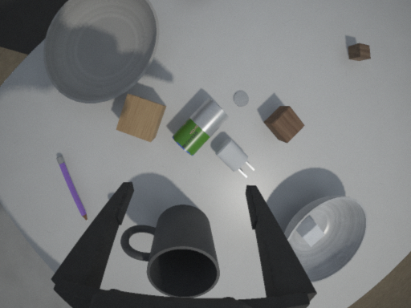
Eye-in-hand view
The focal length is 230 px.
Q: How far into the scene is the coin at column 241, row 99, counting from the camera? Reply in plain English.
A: The coin at column 241, row 99 sits about 27.2 cm away.
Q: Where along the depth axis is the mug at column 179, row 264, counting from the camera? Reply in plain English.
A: Approximately 27.3 cm.
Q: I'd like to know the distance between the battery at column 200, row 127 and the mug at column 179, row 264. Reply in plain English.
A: Looks like 17.7 cm.
